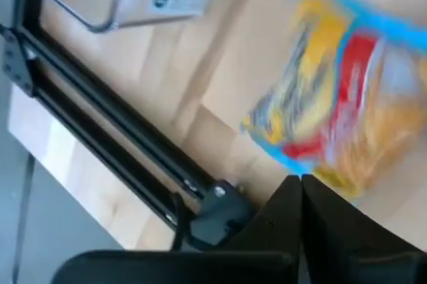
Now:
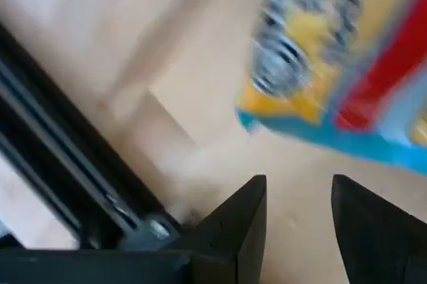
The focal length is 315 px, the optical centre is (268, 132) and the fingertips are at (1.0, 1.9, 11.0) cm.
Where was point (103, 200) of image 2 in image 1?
[182, 185]
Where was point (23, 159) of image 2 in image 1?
[127, 171]
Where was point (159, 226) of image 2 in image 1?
[219, 188]
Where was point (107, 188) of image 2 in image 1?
[184, 175]
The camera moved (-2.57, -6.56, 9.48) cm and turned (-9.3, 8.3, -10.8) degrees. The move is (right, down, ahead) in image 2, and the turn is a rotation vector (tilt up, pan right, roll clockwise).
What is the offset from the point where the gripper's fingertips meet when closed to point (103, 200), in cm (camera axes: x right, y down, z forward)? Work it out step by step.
Match in image 1: (182, 185)
Lens distortion: small
Corrected for the turn = (182, 185) rotated by (9.3, -8.3, 10.8) degrees = (128, 113)
Disparity in y = 113 - 200 = -87 px
Pixels from centre = 113 - 132 = -19 px
Depth = (focal length · move down - pixels from centre · move ahead) / disparity = (315 · (-6.56) - (-19) · 9.48) / (-87) = (-2066.4 - (-180.12)) / (-87) = -1886.28 / (-87) = 21.7 cm
Right of the camera = (x - centre x) · depth / focal length = (103 - 268) · 21.7 / 315 = -11.4 cm
Down from the camera = (y - centre y) · depth / focal length = (200 - 132) · 21.7 / 315 = 4.7 cm
Offset = (right, down, depth) - fingertips = (-11.4, 4.7, 21.7) - (1.0, 1.9, 11.0) = (-12.4, 2.8, 10.7) cm
Would the fingertips close on that exact spot? no
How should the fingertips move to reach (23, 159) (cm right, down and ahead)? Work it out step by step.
Match in image 1: (127, 171)
Lens distortion: small
Corrected for the turn = (127, 171) rotated by (9.3, -8.3, 10.8) degrees = (68, 87)
Disparity in y = 87 - 159 = -72 px
Pixels from centre = 87 - 132 = -45 px
Depth = (focal length · move down - pixels from centre · move ahead) / disparity = (315 · (-6.56) - (-45) · 9.48) / (-72) = (-2066.4 - (-426.6)) / (-72) = -1639.8 / (-72) = 22.8 cm
Right of the camera ≈ -18.0 cm
Down from the camera ≈ 2.0 cm
Offset = (right, down, depth) - fingertips = (-18.0, 2.0, 22.8) - (1.0, 1.9, 11.0) = (-19.0, 0.1, 11.8) cm
Would the fingertips close on that exact spot? no
